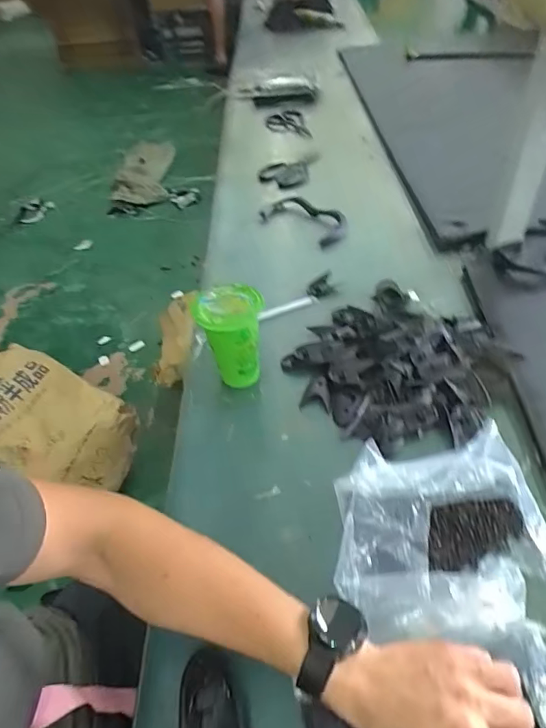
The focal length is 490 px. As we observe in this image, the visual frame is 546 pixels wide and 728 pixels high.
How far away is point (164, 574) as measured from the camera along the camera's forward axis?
1.250 feet

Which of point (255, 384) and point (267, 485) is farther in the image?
point (255, 384)

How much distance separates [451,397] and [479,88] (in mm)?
1214

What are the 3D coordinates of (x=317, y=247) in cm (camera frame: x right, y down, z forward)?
(8.4, -21.7, 90.2)

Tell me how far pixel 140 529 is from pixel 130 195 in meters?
2.23

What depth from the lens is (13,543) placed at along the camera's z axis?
1.076ft

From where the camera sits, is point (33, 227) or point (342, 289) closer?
point (342, 289)

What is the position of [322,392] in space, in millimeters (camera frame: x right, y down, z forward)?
(66, 38, 650)

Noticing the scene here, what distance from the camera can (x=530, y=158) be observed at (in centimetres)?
75.0

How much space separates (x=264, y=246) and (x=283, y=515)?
56.5 centimetres

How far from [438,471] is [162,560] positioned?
12.31 inches

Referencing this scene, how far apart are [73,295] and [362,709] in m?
1.88

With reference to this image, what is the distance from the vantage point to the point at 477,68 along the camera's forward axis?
1.42 meters

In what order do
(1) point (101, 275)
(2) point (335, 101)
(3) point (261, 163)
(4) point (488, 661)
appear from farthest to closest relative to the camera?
(1) point (101, 275), (2) point (335, 101), (3) point (261, 163), (4) point (488, 661)

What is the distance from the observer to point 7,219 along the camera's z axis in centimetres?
248.0

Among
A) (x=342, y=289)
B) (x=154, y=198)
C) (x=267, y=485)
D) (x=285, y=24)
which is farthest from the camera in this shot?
(x=154, y=198)

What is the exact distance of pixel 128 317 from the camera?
6.193 ft

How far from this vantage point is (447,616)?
1.388ft

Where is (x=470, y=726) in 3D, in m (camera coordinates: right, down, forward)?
(0.138, 0.254, 0.339)

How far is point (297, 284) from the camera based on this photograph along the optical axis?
82.7cm

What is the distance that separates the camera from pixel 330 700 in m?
0.37

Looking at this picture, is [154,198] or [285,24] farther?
[154,198]

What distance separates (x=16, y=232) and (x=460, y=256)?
2142 mm
